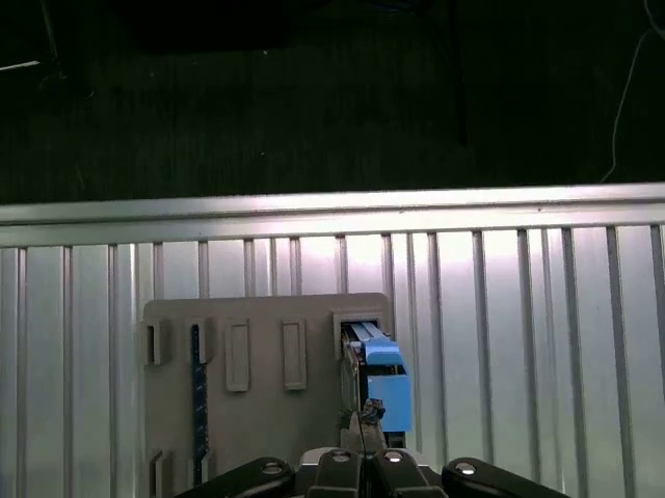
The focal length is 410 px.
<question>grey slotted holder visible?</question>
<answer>Yes.</answer>
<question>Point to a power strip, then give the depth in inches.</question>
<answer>This image doesn't seem to have a power strip in it.</answer>
